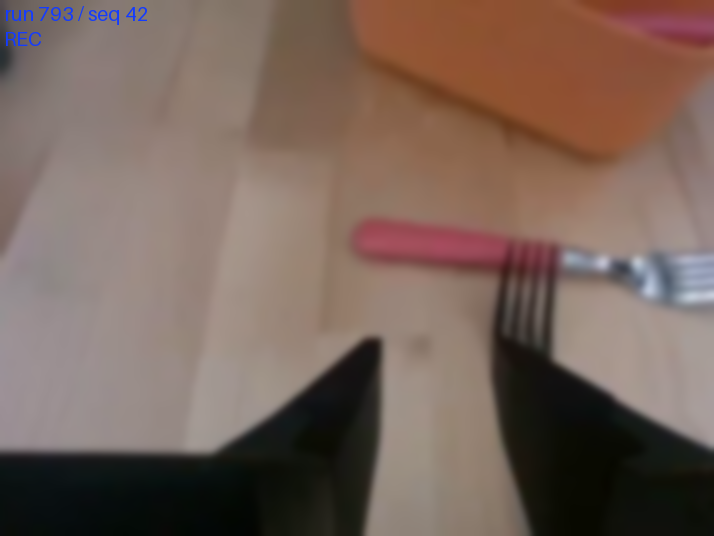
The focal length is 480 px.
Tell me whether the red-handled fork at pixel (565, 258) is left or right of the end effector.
Right
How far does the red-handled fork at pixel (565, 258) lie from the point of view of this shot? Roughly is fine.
9 inches
